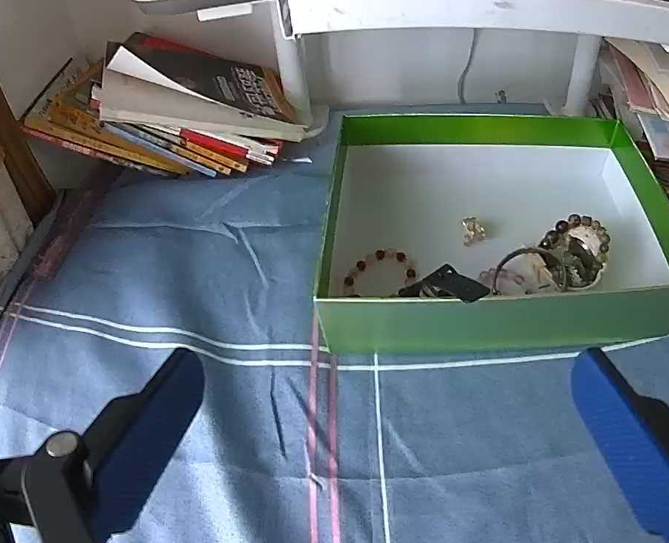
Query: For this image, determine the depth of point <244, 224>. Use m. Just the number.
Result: 0.421
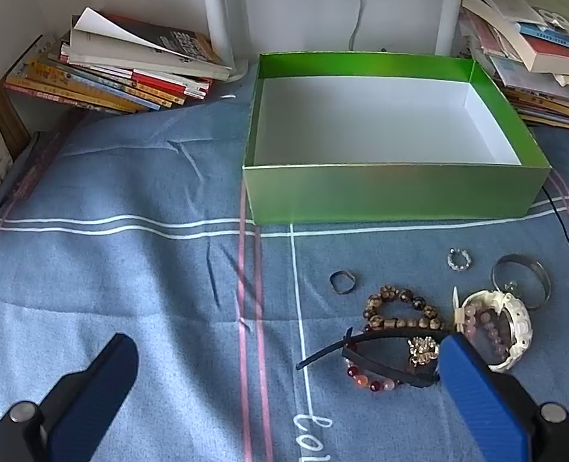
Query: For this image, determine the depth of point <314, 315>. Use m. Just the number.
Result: 0.276
